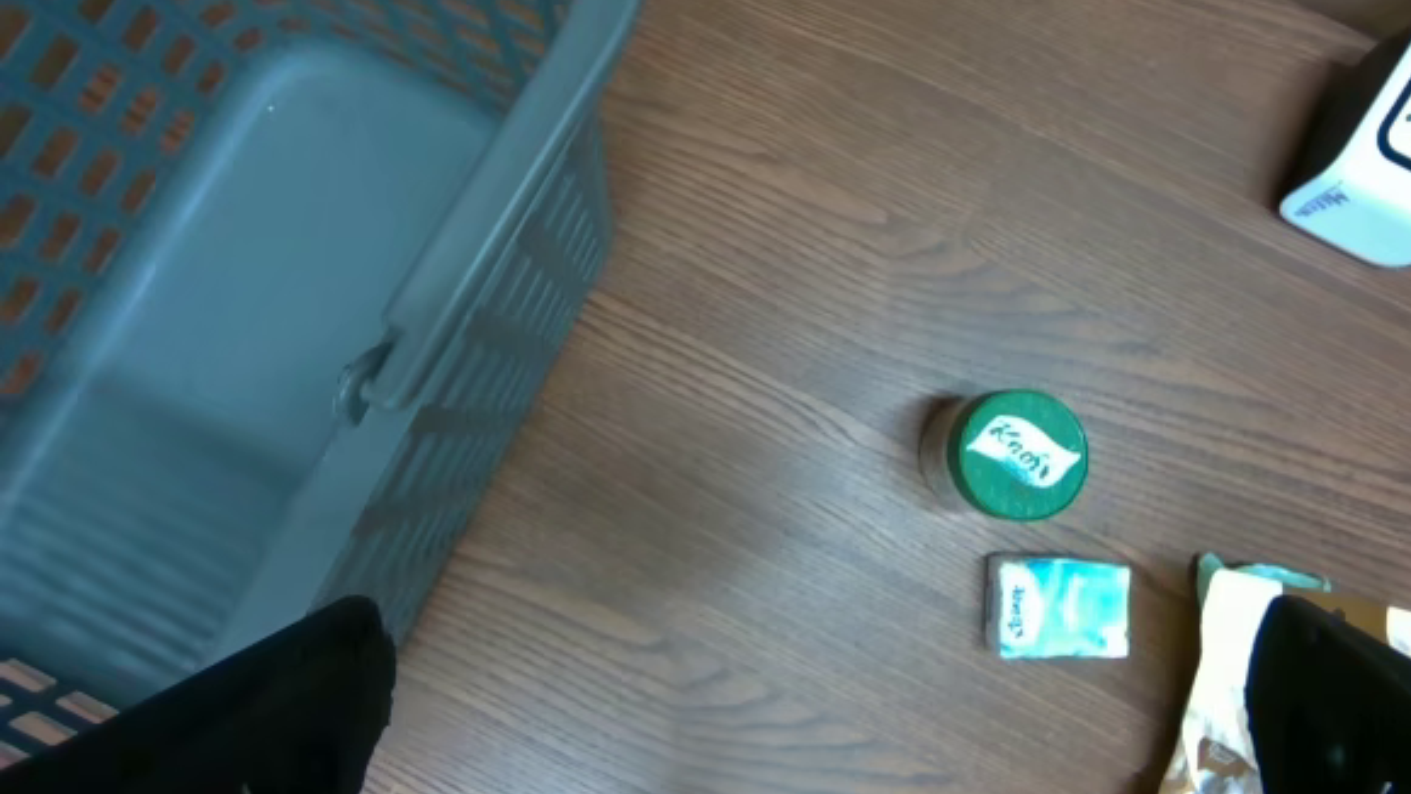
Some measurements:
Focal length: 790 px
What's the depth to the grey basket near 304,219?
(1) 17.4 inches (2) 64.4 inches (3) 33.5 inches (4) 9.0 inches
(1)

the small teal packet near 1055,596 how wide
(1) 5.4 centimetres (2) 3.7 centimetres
(1)

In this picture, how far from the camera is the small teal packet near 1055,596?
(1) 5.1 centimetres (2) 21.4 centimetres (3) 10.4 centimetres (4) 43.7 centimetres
(4)

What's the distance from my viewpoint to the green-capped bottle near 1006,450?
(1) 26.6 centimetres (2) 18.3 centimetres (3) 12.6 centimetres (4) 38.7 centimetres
(4)

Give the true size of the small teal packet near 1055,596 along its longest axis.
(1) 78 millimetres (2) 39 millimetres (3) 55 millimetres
(1)

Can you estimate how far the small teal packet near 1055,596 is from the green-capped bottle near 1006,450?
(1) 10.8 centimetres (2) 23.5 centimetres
(1)

